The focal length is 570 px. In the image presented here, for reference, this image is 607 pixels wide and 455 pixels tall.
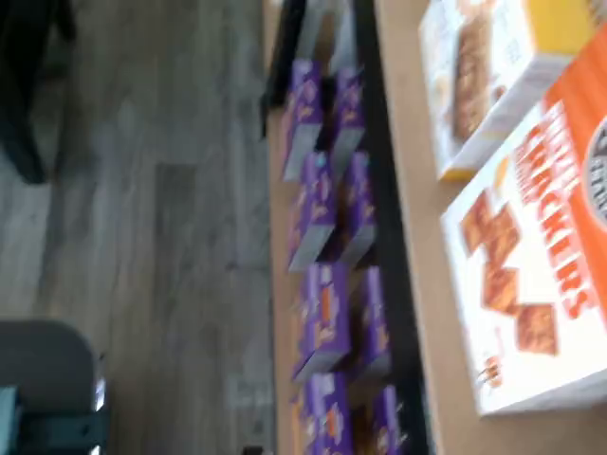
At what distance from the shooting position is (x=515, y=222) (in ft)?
1.051

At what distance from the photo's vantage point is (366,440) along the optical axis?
35.36 inches

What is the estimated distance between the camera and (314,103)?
101.9 centimetres

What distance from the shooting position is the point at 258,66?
141.4cm

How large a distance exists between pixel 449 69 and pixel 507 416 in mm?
248

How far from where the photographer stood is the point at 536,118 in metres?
0.306

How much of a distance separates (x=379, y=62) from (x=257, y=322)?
70.5 centimetres

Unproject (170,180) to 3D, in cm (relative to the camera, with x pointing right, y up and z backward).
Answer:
(-30.1, 12.2, -121.8)

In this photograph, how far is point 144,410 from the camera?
3.292 ft

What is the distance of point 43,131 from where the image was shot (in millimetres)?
1211

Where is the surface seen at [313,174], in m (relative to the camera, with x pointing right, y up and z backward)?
(0.003, 0.106, -0.961)

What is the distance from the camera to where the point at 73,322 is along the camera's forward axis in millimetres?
1047

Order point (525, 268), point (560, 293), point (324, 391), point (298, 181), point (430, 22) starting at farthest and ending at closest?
point (298, 181), point (324, 391), point (430, 22), point (525, 268), point (560, 293)

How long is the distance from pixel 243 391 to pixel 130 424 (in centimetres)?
19.9

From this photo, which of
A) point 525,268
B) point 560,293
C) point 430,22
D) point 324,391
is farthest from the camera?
point 324,391

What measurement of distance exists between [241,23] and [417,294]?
4.117 feet

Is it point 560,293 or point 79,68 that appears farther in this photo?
point 79,68

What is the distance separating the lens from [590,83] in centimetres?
26.5

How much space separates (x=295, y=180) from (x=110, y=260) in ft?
1.298

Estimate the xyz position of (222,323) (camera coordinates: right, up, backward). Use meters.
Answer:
(-0.172, -0.165, -1.100)

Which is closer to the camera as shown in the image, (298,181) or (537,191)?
(537,191)

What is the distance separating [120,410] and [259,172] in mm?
566

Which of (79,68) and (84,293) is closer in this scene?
(84,293)
